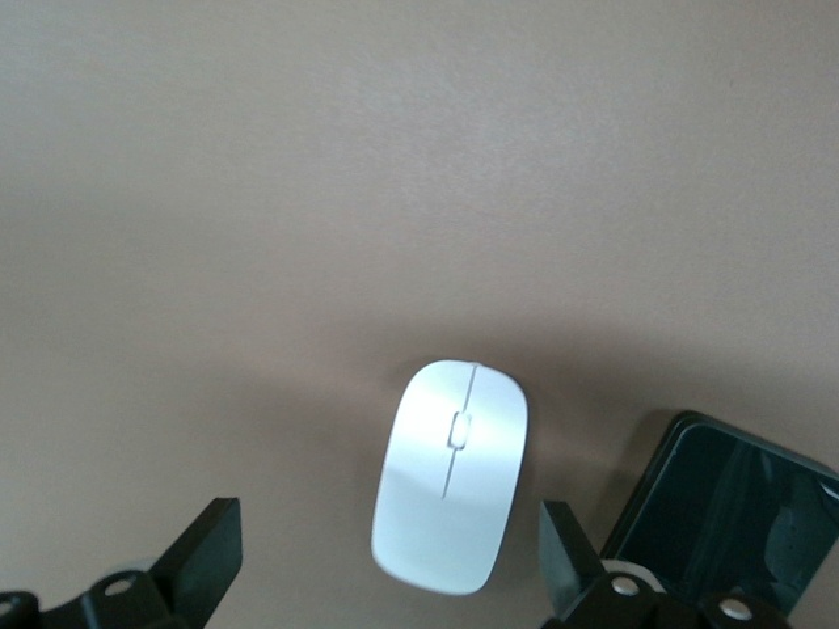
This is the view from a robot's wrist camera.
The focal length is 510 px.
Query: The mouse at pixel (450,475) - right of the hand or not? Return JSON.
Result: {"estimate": true}
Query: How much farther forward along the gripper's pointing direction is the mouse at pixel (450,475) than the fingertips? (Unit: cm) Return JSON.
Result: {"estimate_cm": 5.7}
